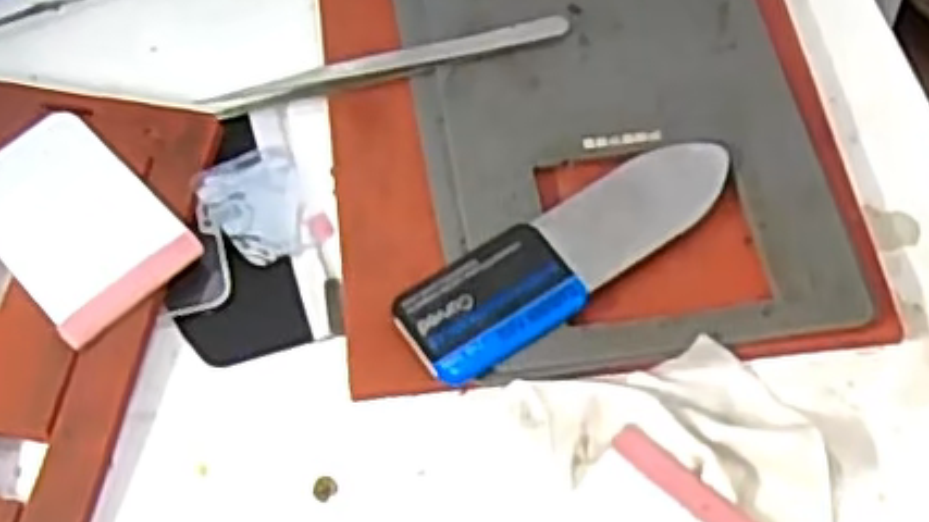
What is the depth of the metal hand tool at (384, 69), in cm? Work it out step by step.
Edge pixels: (201, 108), (570, 23)
Real size across the view ≈ 13.2 cm
Size in the image = √((570 - 201)² + (108 - 23)²) = 379 px
Focal length ≈ 1210 px
Distance = focal length × real size / size in the image = 1210 × 13.2 / 379 = 42.1 cm
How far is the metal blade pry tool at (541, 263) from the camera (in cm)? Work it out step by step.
Edge pixels: (414, 351), (730, 155)
Real size across the view ≈ 11.7 cm
Size in the image = √((730 - 414)² + (351 - 155)²) = 372 px
Distance = focal length × real size / size in the image = 1210 × 11.7 / 372 = 38.1 cm
